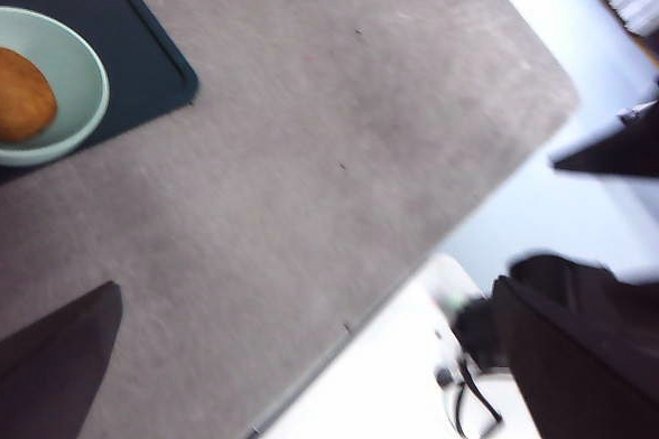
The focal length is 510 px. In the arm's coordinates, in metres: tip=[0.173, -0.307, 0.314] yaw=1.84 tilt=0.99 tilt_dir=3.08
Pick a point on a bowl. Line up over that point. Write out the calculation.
Bowl: pixel (67, 61)
Spot straight below the gripper: (123, 418)
Gap right in the picture ≈ -0.093 m
Gap up in the picture ≈ 0.246 m
Picture right, in the arm's axes = (cos(yaw), sin(yaw)) = (cos(1.84), sin(1.84)) = (-0.266, 0.964)
Picture up, in the arm's axes = (-sin(yaw), cos(yaw)) = (-0.964, -0.266)
Move = gap right * picture right + gap up * picture up = -0.093 * (-0.266, 0.964) + 0.246 * (-0.964, -0.266) = (-0.212, -0.155) m
Target = tip + move = (0.173, -0.307) + (-0.212, -0.155) = (-0.039, -0.462) m
Length of the move = sqrt((-0.212)^2 + (-0.155)^2) = 0.263 m
Already lined up (within 0.02 m)? 0.263 >= 0.02, so no
